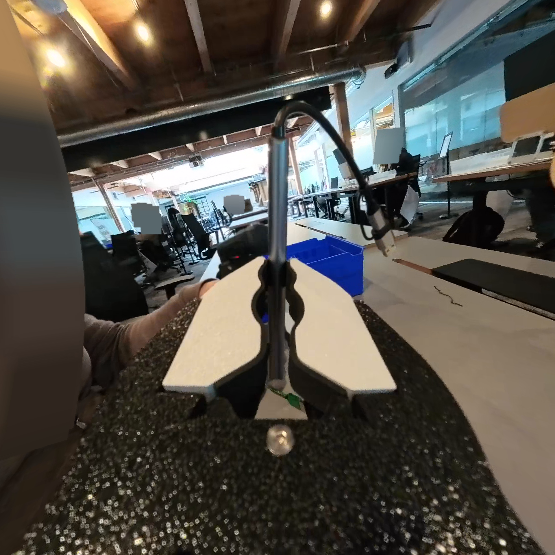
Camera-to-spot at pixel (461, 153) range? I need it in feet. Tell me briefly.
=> About 13 feet.
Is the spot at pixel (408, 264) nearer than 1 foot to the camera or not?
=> no
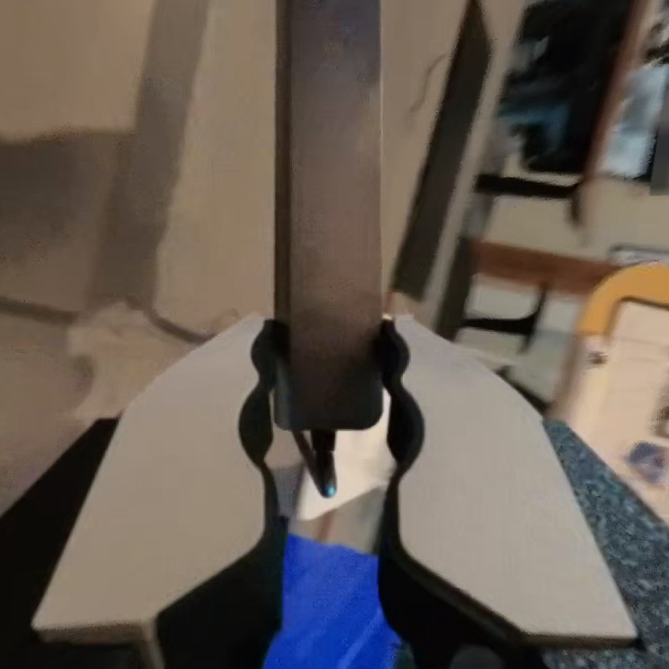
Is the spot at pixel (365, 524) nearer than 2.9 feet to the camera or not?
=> yes
